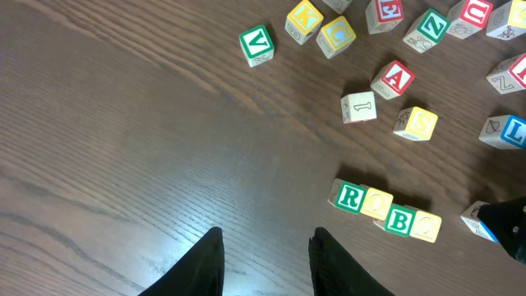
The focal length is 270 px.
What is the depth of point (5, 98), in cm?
31.7
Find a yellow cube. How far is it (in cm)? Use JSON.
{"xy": [375, 208], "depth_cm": 29.3}
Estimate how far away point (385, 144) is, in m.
0.32
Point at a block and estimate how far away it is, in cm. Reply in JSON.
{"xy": [417, 120], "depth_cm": 29.3}
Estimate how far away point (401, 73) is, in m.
0.29
